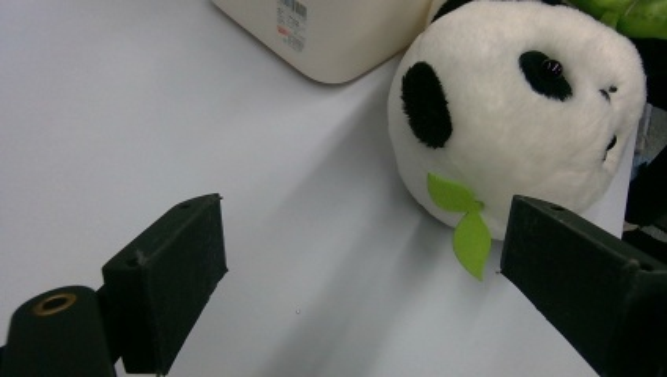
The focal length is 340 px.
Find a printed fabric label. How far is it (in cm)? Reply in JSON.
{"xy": [298, 16], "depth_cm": 22.0}
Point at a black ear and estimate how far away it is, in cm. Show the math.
Pixel: (422, 93)
Edges: (412, 66), (439, 146)
Apparent size = √((439 − 412)² + (146 − 66)²) = 84 px
Real size ≈ 4.1 cm
Depth = focal length × real size ÷ apparent size = 340 × 4.1 ÷ 84 = 16.6 cm
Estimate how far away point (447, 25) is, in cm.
16.6
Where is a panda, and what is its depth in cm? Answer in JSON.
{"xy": [518, 91], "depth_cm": 14.9}
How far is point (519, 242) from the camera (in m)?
0.093
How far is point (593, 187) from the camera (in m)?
0.161
